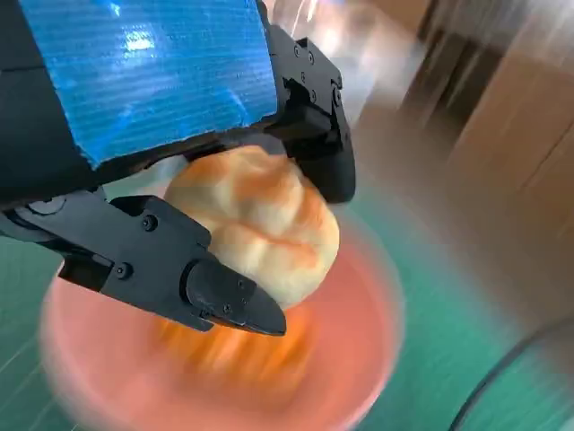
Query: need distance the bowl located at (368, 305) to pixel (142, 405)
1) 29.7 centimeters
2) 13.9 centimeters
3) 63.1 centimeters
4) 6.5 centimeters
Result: 2
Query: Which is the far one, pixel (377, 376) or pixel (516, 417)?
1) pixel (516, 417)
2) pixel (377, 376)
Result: 1
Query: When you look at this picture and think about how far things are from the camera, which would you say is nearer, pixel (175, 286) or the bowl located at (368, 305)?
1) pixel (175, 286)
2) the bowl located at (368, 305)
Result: 1
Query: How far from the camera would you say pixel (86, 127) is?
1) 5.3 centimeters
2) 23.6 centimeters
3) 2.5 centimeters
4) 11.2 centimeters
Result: 1
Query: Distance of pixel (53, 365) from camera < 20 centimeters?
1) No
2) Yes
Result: 1
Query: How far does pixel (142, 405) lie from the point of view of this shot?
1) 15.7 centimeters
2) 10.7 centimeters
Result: 1
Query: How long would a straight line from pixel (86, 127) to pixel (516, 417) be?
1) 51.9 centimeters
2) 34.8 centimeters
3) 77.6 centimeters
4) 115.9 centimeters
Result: 2
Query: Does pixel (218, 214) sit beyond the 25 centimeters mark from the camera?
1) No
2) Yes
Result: 1
